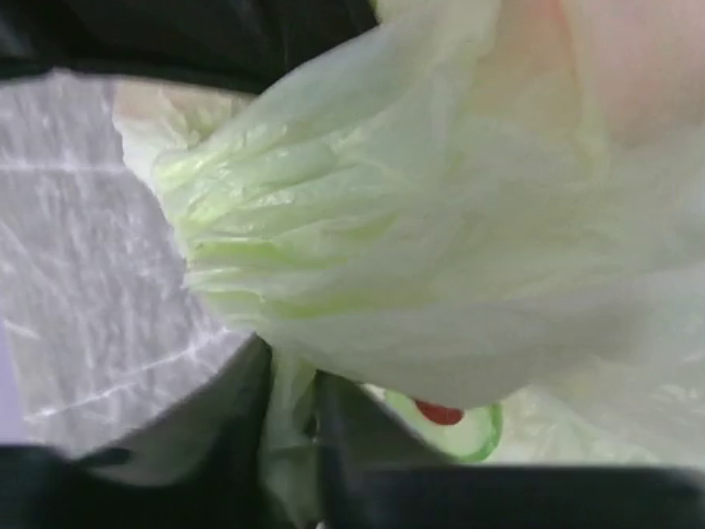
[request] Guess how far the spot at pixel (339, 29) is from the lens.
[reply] 0.133 m
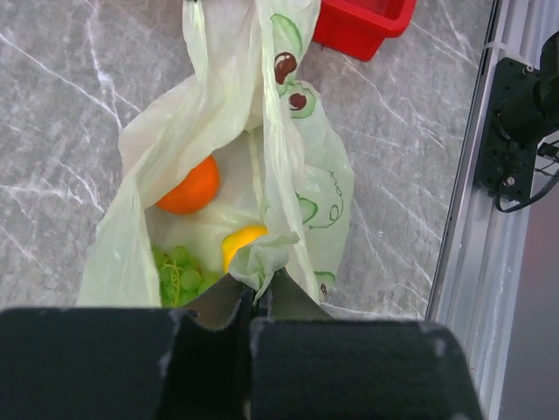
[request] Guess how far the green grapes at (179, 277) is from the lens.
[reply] 0.294 m
